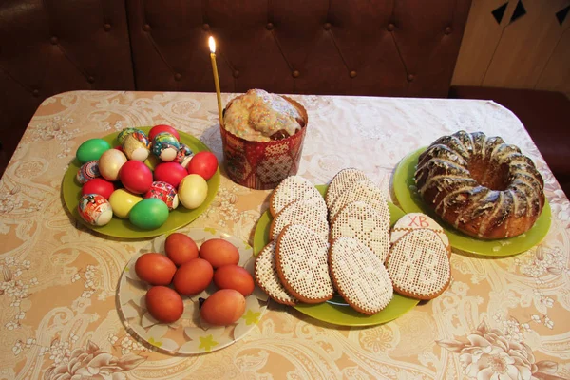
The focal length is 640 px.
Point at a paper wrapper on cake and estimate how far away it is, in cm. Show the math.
Pixel: (263, 157)
Edge pixels: (225, 169), (302, 144)
Size in pixels = sqrt((302 - 225)^2 + (169 - 144)^2) = 81 px
Actual size ≈ 12.8 cm
Depth = focal length * actual size / size in pixels = 640 * 12.8 / 81 = 101.1 cm
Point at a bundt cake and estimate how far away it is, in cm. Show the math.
Pixel: (481, 185)
Edge pixels: (419, 158), (541, 211)
Size in pixels = sqrt((541 - 419)^2 + (211 - 158)^2) = 133 px
Actual size ≈ 20.8 cm
Depth = focal length * actual size / size in pixels = 640 * 20.8 / 133 = 100.1 cm
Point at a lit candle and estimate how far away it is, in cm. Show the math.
Pixel: (216, 76)
Edge pixels: (210, 36), (221, 124)
Size in pixels = sqrt((221 - 210)^2 + (124 - 36)^2) = 89 px
Actual size ≈ 13.6 cm
Depth = focal length * actual size / size in pixels = 640 * 13.6 / 89 = 97.8 cm
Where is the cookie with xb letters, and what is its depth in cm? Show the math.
Pixel: (418, 224)
Edge pixels: (394, 224), (448, 238)
Size in pixels = sqrt((448 - 394)^2 + (238 - 224)^2) = 56 px
Actual size ≈ 8.4 cm
Depth = focal length * actual size / size in pixels = 640 * 8.4 / 56 = 96.0 cm
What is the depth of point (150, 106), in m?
1.211
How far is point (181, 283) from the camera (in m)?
0.855
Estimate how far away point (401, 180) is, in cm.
107.8
